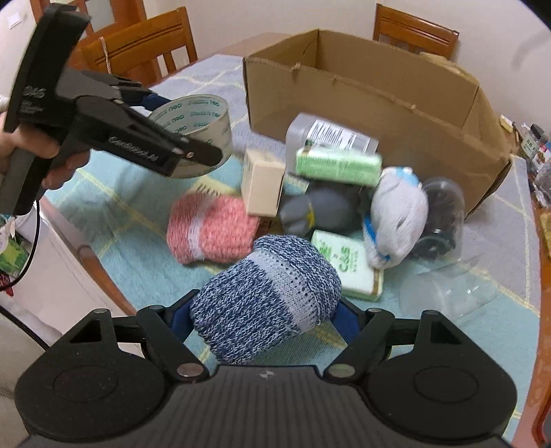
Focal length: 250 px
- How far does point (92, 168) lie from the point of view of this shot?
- 30.1 centimetres.
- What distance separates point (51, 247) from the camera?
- 111.3 centimetres.
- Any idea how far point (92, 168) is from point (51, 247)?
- 130.9 centimetres.
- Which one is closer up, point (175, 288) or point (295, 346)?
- Point (295, 346).
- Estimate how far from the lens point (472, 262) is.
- 20.6 centimetres.
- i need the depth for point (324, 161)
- 17.7 centimetres.
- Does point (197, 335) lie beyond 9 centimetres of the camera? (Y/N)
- Y.
